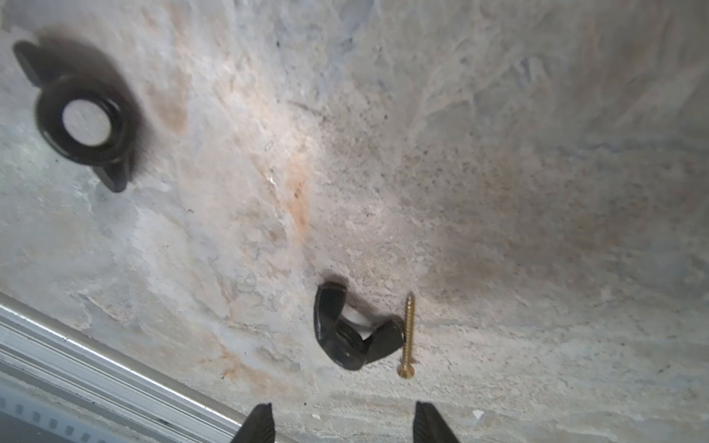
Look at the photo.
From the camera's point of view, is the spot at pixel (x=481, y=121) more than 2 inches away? Yep.
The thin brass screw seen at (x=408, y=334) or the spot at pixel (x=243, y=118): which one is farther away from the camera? The thin brass screw seen at (x=408, y=334).
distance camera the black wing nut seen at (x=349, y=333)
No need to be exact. 12 centimetres.
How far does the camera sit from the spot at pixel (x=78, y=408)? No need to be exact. 19 centimetres.
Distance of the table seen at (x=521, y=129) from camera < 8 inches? Yep.
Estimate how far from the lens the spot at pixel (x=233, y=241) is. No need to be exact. 11 centimetres.
